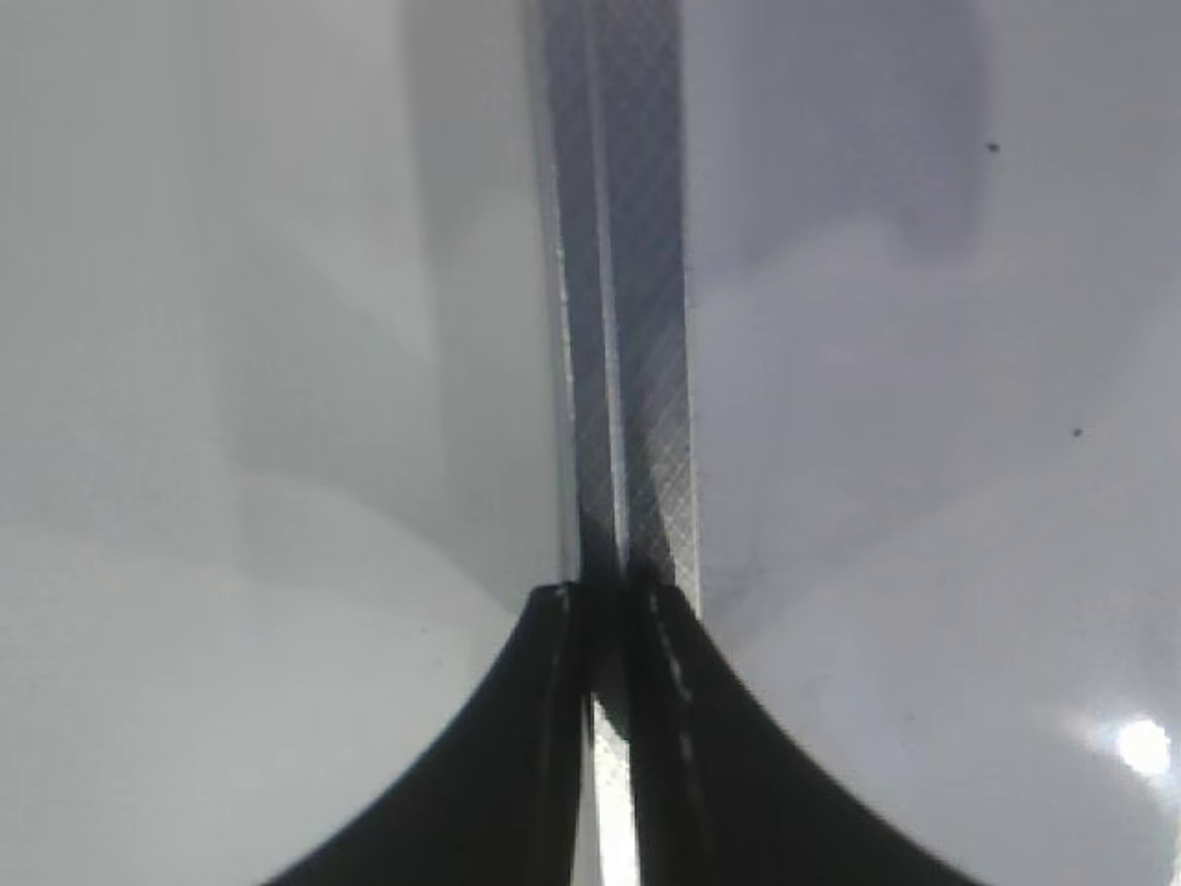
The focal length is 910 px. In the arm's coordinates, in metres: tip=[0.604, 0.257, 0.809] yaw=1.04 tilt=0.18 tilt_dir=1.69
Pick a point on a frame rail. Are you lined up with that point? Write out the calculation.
Frame rail: pixel (628, 333)
Where the gripper would land: (604, 637)
Error right in the picture ≈ 0.001 m
Error up in the picture ≈ 0.044 m
Picture right, in the arm's axes = (cos(yaw), sin(yaw)) = (cos(1.04), sin(1.04)) = (0.506, 0.862)
Picture up, in the arm's axes = (-sin(yaw), cos(yaw)) = (-0.862, 0.506)
Move = error right × picture right + error up × picture up = 0.001 × (0.506, 0.862) + 0.044 × (-0.862, 0.506) = (-0.037, 0.023) m
New position = tip + move = (0.604, 0.257) + (-0.037, 0.023) = (0.567, 0.280) m
Length of the move = √((-0.037)² + 0.023²) = 0.044 m
Lined up (within 0.02 m)? 0.044 ≥ 0.02, so no
